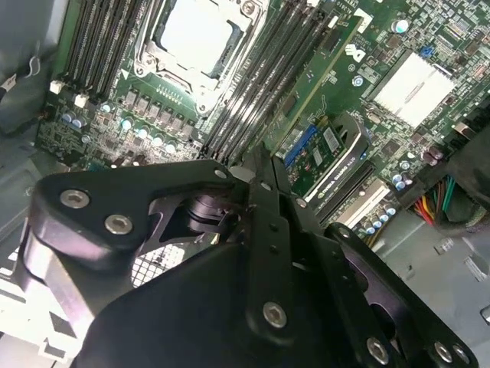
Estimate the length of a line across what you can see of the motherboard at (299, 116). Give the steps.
Actual size ≈ 35.2 cm
Endpoints: (44, 116), (465, 116)
Size in the image = 465 − 44 = 421 px
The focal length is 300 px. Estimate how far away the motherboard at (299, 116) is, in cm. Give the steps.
Depth = focal length × actual size ÷ size in the image = 300 × 35.2 ÷ 421 = 25.1 cm
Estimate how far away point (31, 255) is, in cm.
7.4
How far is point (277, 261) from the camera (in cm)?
8.2
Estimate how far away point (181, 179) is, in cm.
10.2
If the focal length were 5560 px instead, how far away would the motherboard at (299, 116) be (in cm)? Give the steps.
Depth = focal length × actual size ÷ size in the image = 5560 × 35.2 ÷ 421 = 464.9 cm
